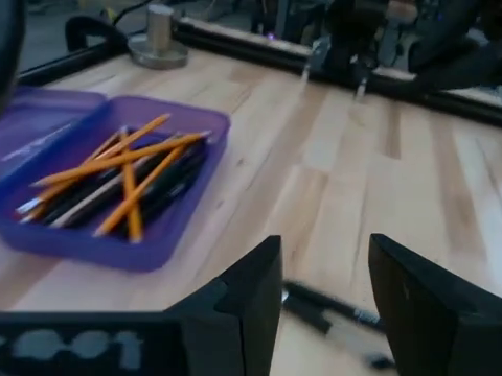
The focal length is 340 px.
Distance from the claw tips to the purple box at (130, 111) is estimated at 14 inches.
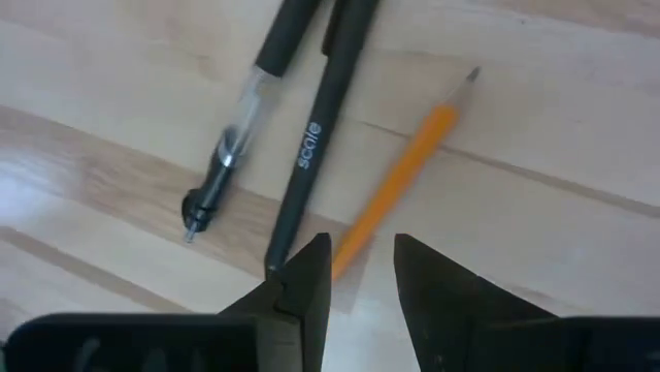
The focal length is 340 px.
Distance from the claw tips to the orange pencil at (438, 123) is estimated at 2 inches.
